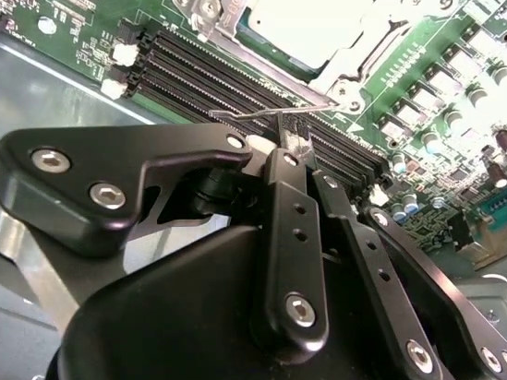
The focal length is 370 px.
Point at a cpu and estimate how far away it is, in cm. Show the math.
Pixel: (312, 17)
Edge pixels: (249, 25), (359, 25)
Size in the image = 359 - 249 = 110 px
True size: about 4.6 cm
Distance from the camera = focal length * true size / size in the image = 370 * 4.6 / 110 = 15.5 cm
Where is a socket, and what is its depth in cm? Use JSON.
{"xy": [381, 34], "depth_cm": 15.5}
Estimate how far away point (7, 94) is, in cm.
16.4
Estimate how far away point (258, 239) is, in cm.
9.2
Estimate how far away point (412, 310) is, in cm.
8.6
